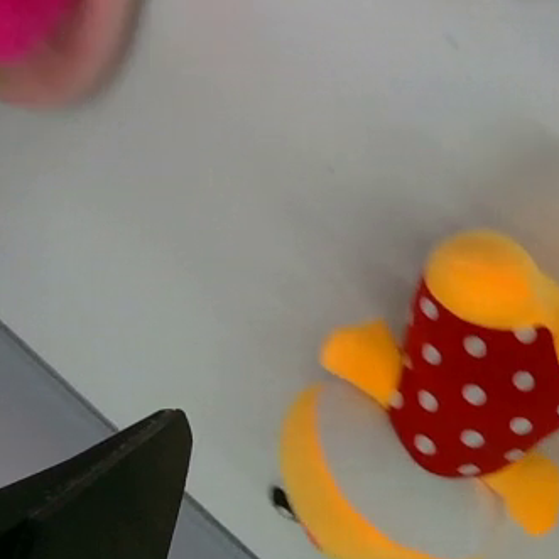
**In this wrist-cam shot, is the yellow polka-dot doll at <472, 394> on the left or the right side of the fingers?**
right

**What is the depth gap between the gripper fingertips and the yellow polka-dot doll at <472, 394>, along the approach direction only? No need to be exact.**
0.07 metres

